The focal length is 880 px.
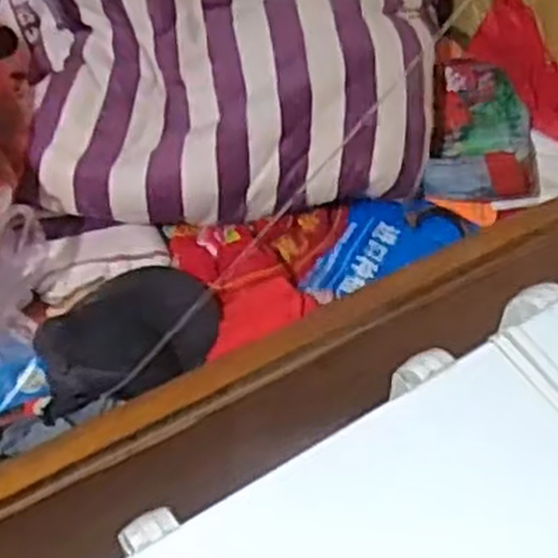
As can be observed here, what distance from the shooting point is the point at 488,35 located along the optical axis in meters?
1.396

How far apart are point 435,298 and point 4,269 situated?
1.561 ft

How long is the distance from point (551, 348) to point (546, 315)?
35mm

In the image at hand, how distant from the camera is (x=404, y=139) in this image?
43.91 inches

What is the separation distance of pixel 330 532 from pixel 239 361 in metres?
0.219

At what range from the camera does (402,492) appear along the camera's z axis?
733 millimetres

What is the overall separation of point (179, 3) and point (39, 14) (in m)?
0.202

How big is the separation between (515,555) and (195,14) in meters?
0.823

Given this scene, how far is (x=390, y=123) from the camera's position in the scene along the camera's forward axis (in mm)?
1111

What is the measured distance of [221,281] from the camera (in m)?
1.122

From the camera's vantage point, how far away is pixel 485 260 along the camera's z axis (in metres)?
0.942

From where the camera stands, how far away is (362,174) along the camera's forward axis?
1112mm

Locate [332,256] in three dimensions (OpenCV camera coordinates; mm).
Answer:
(72, -29, 1166)

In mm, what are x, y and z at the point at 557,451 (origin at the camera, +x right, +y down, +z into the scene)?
(239, 148, 739)

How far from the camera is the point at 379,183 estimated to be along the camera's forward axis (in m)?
1.122

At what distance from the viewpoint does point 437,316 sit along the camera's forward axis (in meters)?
0.937

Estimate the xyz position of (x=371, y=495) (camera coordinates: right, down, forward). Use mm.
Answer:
(78, 182, 729)
